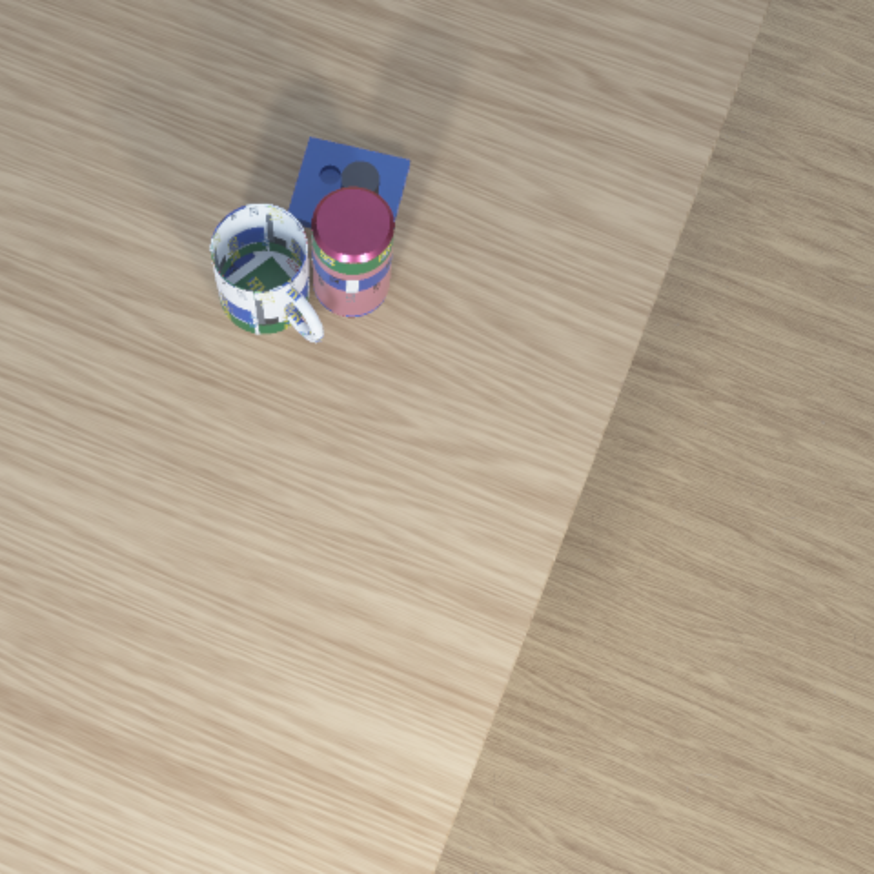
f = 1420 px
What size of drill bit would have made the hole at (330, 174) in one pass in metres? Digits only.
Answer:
0.019
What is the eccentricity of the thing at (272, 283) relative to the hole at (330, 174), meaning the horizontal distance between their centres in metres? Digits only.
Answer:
0.121
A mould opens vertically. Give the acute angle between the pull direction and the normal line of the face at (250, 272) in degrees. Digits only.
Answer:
0
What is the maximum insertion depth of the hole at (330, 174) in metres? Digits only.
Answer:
0.008
